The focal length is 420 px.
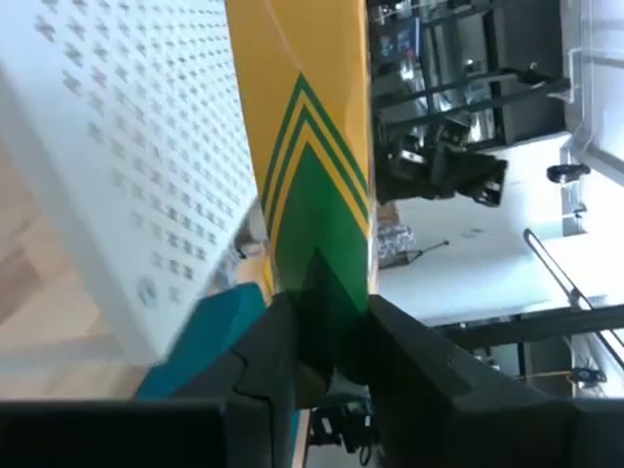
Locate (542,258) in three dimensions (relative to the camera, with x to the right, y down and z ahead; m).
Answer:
(2.257, 0.236, 4.198)

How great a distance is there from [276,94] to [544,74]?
2.466 metres

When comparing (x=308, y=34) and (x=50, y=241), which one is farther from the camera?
(x=50, y=241)

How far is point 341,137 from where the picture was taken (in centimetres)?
8.5

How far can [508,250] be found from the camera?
4.472m

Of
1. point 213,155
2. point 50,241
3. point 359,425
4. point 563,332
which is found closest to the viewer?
point 213,155

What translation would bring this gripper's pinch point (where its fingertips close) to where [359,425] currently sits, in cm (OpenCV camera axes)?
(10.5, 42.9, 87.4)

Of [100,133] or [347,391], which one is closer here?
[347,391]

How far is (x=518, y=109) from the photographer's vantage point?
15.490 feet

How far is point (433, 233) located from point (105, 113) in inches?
190.44

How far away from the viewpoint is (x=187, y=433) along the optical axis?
0.035 meters

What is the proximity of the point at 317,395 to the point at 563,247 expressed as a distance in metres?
4.795

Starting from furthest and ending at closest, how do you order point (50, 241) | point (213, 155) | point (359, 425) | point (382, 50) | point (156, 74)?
point (382, 50) → point (359, 425) → point (50, 241) → point (213, 155) → point (156, 74)

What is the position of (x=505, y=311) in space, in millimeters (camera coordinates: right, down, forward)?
(1953, 785, 4328)

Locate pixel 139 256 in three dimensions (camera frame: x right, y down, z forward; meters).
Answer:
(-0.060, 0.008, 0.143)

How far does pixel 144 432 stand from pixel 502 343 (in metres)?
0.875

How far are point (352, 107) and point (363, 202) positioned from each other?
1.9cm

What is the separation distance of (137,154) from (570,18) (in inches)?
206.41

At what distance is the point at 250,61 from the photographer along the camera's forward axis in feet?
0.274

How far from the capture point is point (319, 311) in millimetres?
94

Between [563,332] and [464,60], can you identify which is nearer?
[563,332]

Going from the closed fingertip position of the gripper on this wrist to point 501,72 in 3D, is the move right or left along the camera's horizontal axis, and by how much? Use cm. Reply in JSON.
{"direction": "right", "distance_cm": 114.9}

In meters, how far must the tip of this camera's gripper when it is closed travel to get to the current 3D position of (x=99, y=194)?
0.082

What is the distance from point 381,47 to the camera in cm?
340.3

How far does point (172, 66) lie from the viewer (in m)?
0.194

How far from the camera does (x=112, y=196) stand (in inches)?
5.33

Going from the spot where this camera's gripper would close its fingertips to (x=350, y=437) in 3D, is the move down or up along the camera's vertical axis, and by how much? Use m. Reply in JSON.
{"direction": "down", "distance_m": 0.455}
